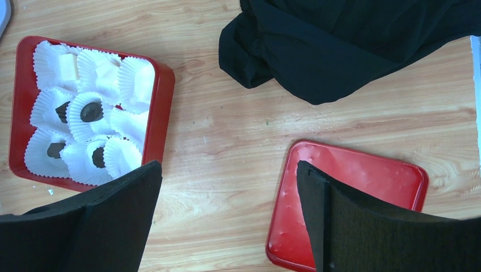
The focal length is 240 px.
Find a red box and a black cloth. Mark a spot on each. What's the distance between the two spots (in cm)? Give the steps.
Red box: pixel (25, 90), depth: about 31.9 cm
Black cloth: pixel (324, 45), depth: about 24.8 cm
Difference in the image plane: about 37.1 cm
Depth difference = 31.9 - 24.8 = 7.1 cm
Total distance = sqrt(difference in the image plane^2 + depth difference^2) = sqrt(37.1^2 + 7.1^2) = 37.8 cm
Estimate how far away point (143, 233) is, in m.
0.119
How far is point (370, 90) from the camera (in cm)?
32.1
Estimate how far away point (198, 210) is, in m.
0.362
